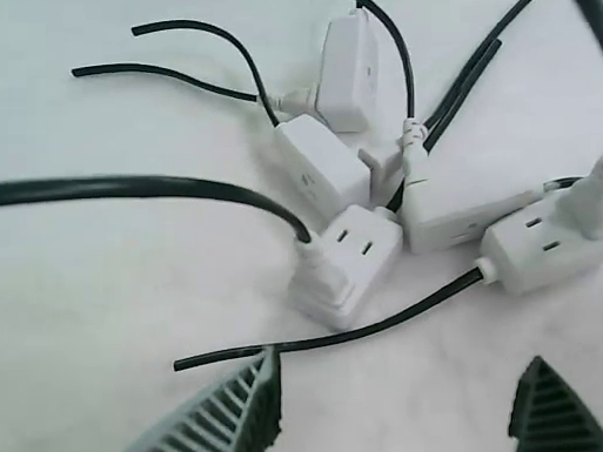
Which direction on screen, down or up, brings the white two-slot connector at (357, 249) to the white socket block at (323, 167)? up
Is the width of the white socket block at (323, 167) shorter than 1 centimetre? no
